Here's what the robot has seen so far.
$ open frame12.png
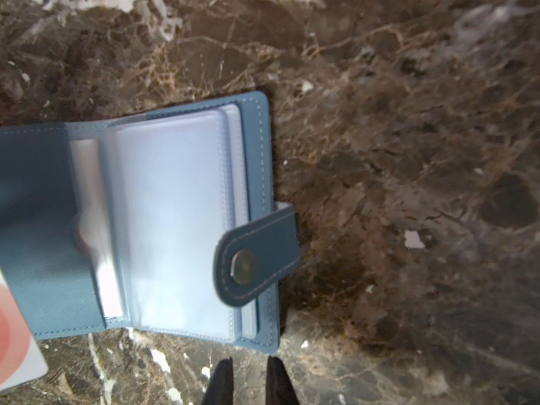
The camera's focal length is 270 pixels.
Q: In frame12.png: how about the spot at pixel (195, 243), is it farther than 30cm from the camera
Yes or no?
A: no
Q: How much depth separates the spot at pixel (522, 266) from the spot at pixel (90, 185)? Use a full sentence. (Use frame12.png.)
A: Behind the spot at pixel (522, 266), at a greater camera distance, sits the spot at pixel (90, 185), by 2.8cm.
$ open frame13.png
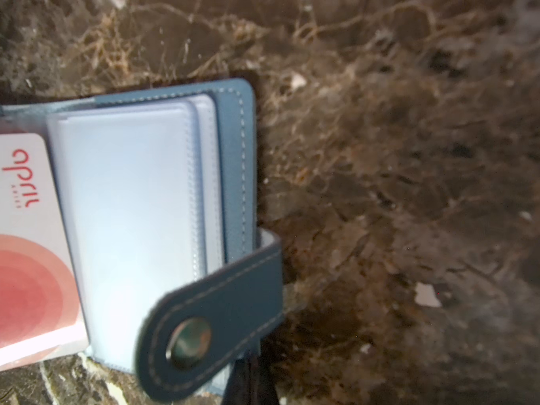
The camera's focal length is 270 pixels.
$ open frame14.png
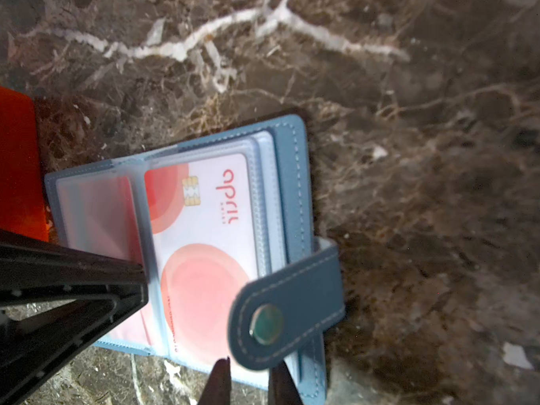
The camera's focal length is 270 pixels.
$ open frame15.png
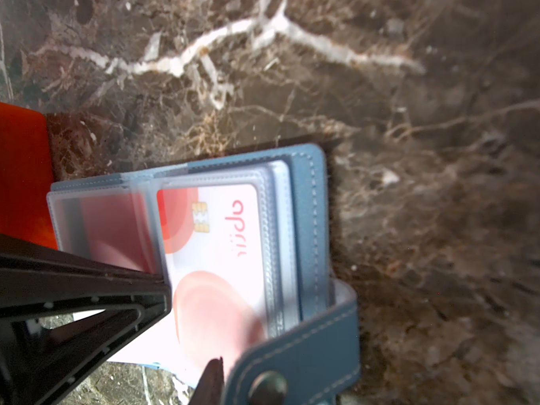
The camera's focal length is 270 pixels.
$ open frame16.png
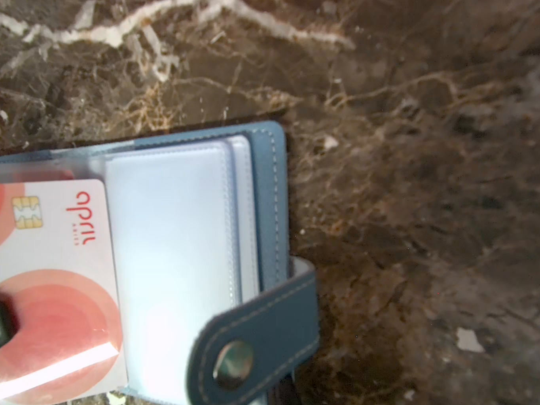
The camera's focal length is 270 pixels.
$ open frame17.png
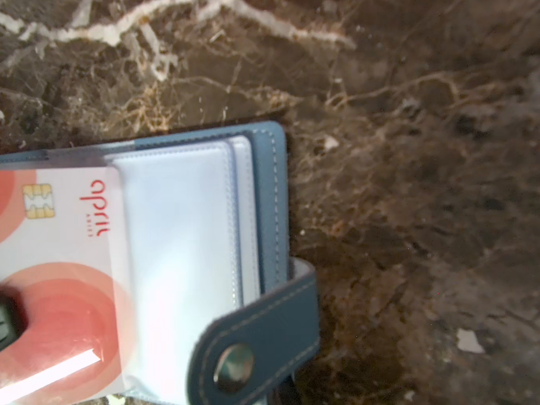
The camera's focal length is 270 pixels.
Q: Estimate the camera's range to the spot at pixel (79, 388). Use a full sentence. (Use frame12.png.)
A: From the lens, the spot at pixel (79, 388) is about 15.8cm away.
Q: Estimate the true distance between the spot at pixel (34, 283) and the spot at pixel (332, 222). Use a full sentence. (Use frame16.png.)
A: The distance from the spot at pixel (34, 283) to the spot at pixel (332, 222) is 11.4cm.
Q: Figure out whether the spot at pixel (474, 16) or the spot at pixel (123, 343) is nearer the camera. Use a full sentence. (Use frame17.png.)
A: In the depth comparison of the spot at pixel (123, 343) and the spot at pixel (474, 16), the closer one is the spot at pixel (474, 16).
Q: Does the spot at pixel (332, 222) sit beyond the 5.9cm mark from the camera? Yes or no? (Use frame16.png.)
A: yes
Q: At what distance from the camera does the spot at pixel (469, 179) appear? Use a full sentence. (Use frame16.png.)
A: Looking through the camera, the spot at pixel (469, 179) is about 7.9cm away.
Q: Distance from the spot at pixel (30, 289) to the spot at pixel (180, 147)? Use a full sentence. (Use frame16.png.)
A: The distance separating the spot at pixel (180, 147) and the spot at pixel (30, 289) is roughly 7.9cm.
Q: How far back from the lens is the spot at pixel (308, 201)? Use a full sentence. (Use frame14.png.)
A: The distance between the lens and the spot at pixel (308, 201) is 9.7cm.
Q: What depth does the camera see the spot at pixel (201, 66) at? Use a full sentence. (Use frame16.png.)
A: The camera depth at the spot at pixel (201, 66) is 9.6cm.
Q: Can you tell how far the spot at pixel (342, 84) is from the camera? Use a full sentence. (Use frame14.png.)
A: The z-distance from the camera to the spot at pixel (342, 84) is 9.4cm.
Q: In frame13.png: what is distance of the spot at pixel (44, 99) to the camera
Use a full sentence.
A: Seen from the camera, the spot at pixel (44, 99) lies at a depth of 10.2cm.
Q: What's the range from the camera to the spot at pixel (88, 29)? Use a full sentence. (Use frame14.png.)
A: The spot at pixel (88, 29) is at a depth of 14.2cm.
